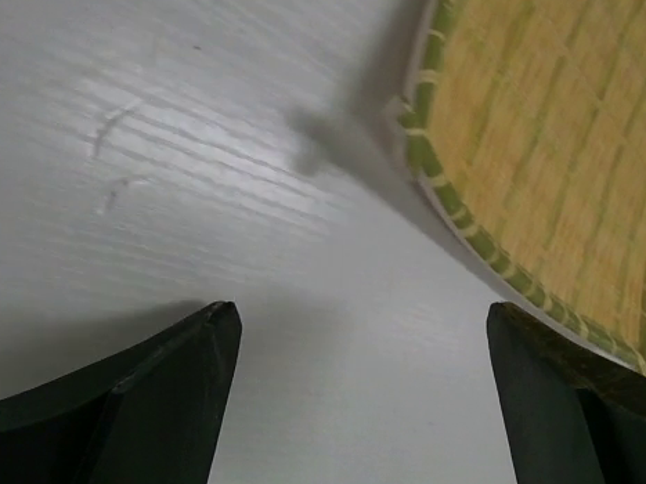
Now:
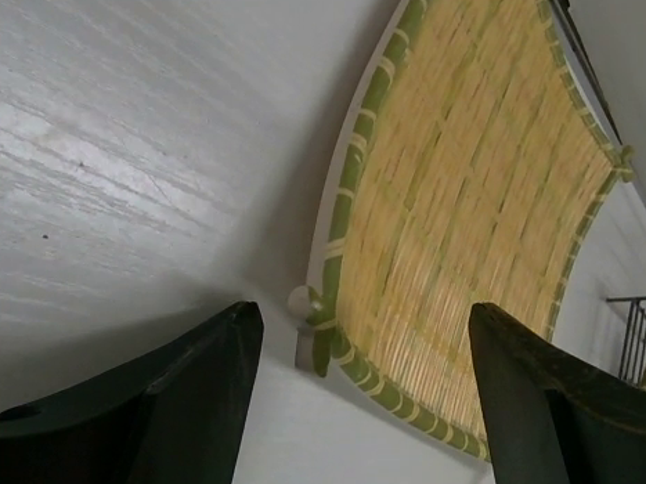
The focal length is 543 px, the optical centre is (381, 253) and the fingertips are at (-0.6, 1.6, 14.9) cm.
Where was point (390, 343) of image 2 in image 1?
[486, 195]
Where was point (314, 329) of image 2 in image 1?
[405, 133]
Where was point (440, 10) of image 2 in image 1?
out of view
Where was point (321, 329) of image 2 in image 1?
[412, 135]
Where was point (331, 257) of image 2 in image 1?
[423, 82]
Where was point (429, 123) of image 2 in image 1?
out of view
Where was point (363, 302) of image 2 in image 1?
[456, 145]
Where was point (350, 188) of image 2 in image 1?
[441, 32]
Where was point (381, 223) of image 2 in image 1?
[473, 81]
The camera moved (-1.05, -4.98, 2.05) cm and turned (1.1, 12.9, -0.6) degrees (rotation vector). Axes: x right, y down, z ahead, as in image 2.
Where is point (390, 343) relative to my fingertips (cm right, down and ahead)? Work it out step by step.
Match in image 1: (486, 195)
Lens distortion: small
Without the rotation = (486, 195) rotated by (-1.1, -12.9, 0.6) degrees = (363, 207)
Parallax in y = 207 − 343 = -136 px
Pixels from centre = 207 − 253 = -46 px
Depth = (focal length × move down − pixels from centre × move ahead) / parallax = (543 × (-4.98) − (-46) × 2.05) / (-136) = (-2704.14 − (-94.3)) / (-136) = -2609.84 / (-136) = 19.2 cm
Right of the camera = (x − centre x) × depth / focal length = (390 − 381) × 19.2 / 543 = 0.3 cm
Down from the camera = (y − centre y) × depth / focal length = (343 − 253) × 19.2 / 543 = 3.2 cm
From the fingertips = (right, down, depth) − fingertips = (0.3, 3.2, 19.2) − (-0.6, 1.6, 14.9) = (0.9, 1.6, 4.3) cm
Between the fingers? no
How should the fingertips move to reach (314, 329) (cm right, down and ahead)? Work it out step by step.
Match in image 1: (405, 133)
Lens distortion: small
Without the rotation = (405, 133) rotated by (-1.1, -12.9, 0.6) degrees = (283, 142)
Parallax in y = 142 − 329 = -187 px
Pixels from centre = 142 − 253 = -111 px
Depth = (focal length × move down − pixels from centre × move ahead) / parallax = (543 × (-4.98) − (-111) × 2.05) / (-187) = (-2704.14 − (-227.55)) / (-187) = -2476.59 / (-187) = 13.2 cm
Right of the camera = (x − centre x) × depth / focal length = (314 − 381) × 13.2 / 543 = -1.6 cm
Down from the camera = (y − centre y) × depth / focal length = (329 − 253) × 13.2 / 543 = 1.8 cm
From the fingertips = (right, down, depth) − fingertips = (-1.6, 1.8, 13.2) − (-0.6, 1.6, 14.9) = (-1.0, 0.2, -1.7) cm
Between the fingers? maybe
